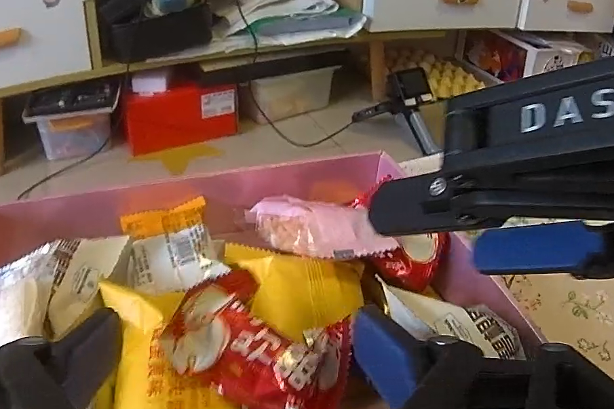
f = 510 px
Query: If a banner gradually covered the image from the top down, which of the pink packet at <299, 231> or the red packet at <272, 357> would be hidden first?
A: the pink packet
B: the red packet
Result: A: the pink packet
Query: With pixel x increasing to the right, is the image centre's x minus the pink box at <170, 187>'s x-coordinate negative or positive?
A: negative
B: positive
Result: B: positive
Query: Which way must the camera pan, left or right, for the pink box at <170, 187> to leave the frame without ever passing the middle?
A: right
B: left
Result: A: right
